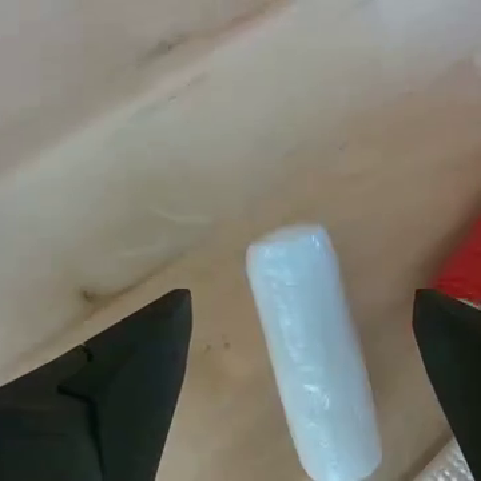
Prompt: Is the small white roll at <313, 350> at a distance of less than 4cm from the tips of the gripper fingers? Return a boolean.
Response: true

